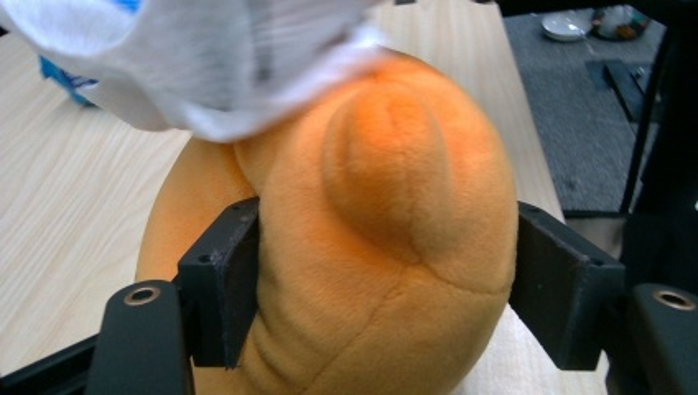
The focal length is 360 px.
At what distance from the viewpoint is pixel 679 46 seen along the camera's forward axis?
0.262 metres

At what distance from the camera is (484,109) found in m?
0.242

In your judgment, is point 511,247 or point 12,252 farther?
point 12,252

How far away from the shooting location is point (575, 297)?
0.068 metres

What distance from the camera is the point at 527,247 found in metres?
0.085

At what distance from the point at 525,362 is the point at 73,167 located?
1.036 ft

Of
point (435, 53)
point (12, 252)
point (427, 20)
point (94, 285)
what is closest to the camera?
point (94, 285)

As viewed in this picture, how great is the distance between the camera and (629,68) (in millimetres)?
1186

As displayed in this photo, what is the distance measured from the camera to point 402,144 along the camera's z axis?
6.6 cm

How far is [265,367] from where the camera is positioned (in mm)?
81

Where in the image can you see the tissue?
(204, 56)

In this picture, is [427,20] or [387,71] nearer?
[387,71]

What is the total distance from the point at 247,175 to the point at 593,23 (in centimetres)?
168.8

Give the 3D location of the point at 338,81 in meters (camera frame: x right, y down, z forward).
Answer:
(-0.002, -0.026, 0.080)

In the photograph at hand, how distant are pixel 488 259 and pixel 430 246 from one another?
0.043 feet

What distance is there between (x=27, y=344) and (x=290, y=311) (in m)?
0.192

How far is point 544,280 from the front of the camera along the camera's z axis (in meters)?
0.078

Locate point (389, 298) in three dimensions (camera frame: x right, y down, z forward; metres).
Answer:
(0.008, 0.020, 0.071)
